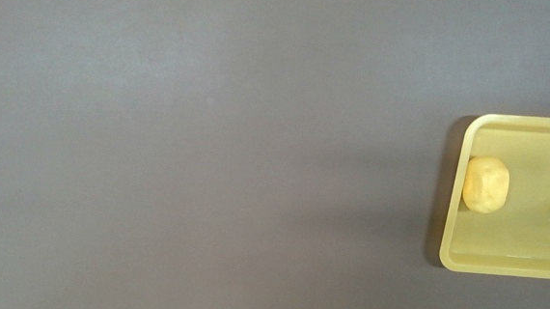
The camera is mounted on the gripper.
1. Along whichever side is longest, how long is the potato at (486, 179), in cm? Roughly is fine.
Best guess, 9 centimeters.
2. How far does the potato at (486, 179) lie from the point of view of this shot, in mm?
572 millimeters or so.
